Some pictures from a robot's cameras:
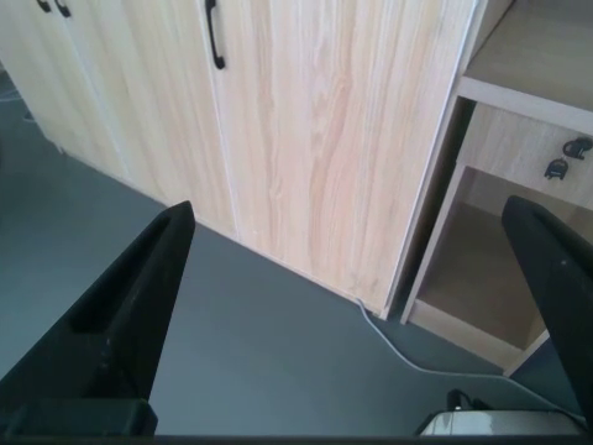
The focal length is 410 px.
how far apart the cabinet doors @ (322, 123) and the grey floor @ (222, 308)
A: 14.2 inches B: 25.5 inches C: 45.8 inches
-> B: 25.5 inches
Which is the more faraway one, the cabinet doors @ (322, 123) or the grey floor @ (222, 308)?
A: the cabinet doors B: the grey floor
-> B: the grey floor
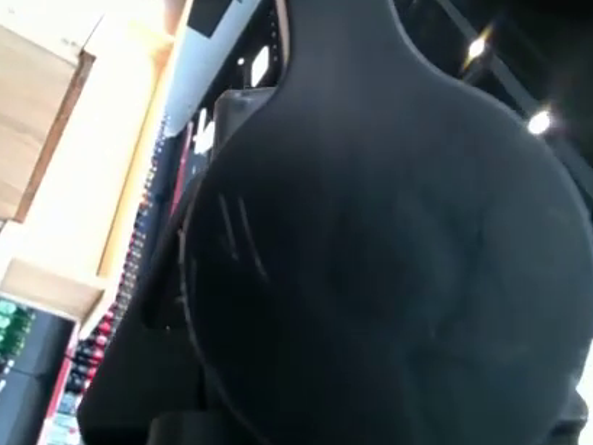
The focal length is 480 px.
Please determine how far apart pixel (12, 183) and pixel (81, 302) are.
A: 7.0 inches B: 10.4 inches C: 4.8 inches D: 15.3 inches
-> B: 10.4 inches
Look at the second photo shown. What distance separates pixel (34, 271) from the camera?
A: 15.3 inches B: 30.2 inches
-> B: 30.2 inches
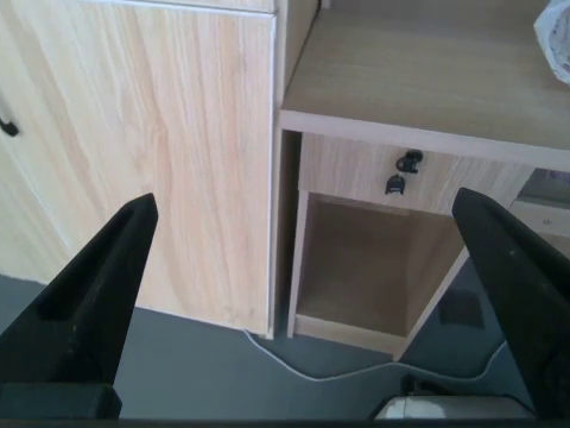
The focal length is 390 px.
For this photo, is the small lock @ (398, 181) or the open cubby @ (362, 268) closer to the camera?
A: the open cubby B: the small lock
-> B: the small lock
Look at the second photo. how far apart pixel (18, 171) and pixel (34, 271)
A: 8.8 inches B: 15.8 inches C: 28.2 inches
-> A: 8.8 inches
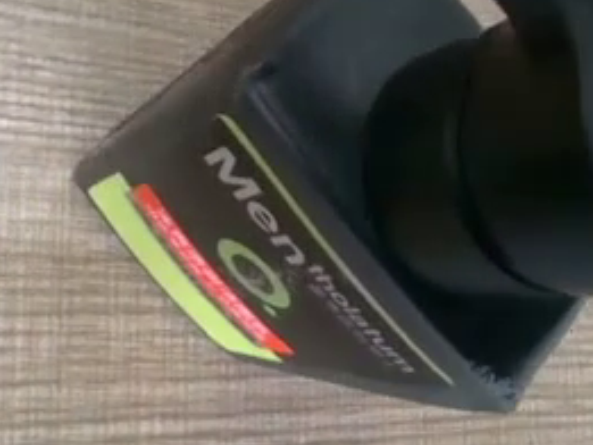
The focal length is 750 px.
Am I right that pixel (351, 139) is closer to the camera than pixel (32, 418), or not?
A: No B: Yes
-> B: Yes
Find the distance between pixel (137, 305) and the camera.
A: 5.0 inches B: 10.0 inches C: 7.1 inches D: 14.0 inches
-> C: 7.1 inches
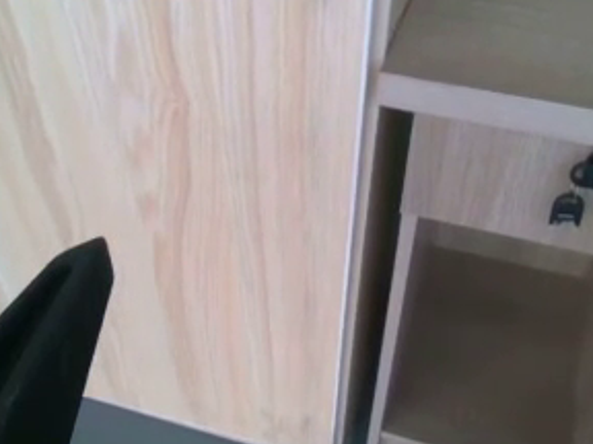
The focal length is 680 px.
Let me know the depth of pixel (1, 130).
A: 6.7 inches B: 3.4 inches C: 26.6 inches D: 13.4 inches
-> C: 26.6 inches
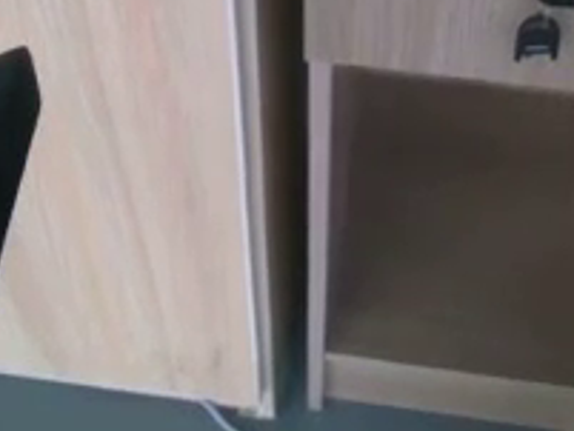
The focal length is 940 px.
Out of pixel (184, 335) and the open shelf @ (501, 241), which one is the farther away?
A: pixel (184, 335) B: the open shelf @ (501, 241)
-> B: the open shelf @ (501, 241)
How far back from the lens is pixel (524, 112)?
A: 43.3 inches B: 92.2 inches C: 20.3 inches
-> A: 43.3 inches
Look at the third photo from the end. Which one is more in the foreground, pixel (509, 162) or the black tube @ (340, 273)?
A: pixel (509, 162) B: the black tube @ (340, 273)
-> A: pixel (509, 162)
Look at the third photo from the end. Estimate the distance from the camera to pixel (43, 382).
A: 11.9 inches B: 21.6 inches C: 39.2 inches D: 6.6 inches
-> D: 6.6 inches
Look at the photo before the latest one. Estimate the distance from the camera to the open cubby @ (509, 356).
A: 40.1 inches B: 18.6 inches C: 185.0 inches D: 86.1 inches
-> A: 40.1 inches
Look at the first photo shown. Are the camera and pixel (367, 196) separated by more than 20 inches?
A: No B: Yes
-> B: Yes
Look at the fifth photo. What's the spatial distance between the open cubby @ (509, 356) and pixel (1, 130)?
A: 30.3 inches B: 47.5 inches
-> A: 30.3 inches
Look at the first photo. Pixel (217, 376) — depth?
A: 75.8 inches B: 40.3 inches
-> B: 40.3 inches
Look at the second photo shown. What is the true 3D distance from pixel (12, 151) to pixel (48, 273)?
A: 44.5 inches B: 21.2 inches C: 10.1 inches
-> C: 10.1 inches
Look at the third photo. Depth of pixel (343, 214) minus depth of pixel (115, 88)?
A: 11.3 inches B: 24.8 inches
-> B: 24.8 inches
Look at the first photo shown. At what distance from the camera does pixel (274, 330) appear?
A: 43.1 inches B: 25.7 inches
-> A: 43.1 inches
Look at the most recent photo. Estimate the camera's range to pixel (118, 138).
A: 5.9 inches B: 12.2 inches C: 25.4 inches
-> C: 25.4 inches
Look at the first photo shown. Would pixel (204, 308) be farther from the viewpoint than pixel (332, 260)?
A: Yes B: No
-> A: Yes
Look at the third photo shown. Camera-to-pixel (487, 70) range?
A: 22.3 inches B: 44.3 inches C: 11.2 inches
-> A: 22.3 inches
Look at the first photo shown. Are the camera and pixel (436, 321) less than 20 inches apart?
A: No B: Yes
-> A: No
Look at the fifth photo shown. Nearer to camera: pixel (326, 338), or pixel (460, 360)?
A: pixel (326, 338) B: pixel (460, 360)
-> A: pixel (326, 338)
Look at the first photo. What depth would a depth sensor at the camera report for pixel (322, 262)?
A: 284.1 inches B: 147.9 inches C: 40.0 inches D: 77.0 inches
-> C: 40.0 inches
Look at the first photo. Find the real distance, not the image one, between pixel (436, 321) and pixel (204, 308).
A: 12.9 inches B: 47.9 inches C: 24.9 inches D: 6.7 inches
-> C: 24.9 inches
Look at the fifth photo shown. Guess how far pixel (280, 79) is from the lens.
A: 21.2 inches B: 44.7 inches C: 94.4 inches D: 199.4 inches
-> A: 21.2 inches
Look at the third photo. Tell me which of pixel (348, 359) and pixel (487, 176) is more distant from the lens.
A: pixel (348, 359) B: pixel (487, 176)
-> A: pixel (348, 359)
